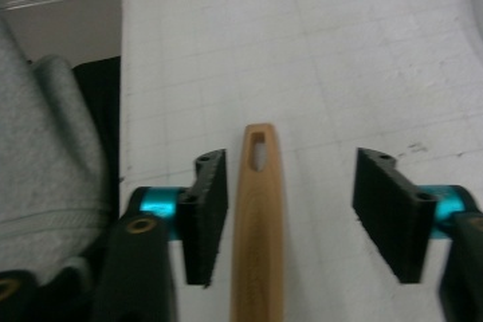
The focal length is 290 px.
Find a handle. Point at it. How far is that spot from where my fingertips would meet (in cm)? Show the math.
Where the fingertips would meet: at (284, 183), depth ≈ 11.2 cm
Handle: at (258, 222), depth ≈ 13.6 cm
Ahead = object depth − fingertip depth = 13.6 − 11.2 = 2.4 cm
Right of the fingertips ≈ -1.0 cm
Down from the fingertips ≈ 2.0 cm
Straight-line distance = √(ahead² + right² + down²) = √(2.4² + (-1.0)² + 2.0²) = 3.3 cm
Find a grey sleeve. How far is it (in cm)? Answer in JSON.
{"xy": [38, 134], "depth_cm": 19.6}
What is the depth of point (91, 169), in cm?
21.7
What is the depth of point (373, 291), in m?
0.133
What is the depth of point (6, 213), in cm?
18.4
